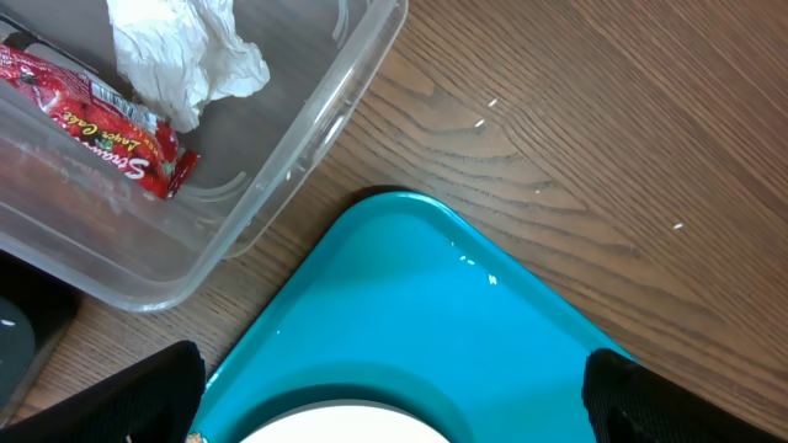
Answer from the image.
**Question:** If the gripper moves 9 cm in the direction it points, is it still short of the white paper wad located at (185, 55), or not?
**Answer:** Yes

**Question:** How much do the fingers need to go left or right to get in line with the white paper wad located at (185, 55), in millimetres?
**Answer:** Left by 93 mm

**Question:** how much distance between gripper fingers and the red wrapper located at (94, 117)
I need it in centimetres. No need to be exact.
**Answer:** 19 cm

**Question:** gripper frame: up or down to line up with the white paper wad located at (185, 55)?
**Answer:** Up

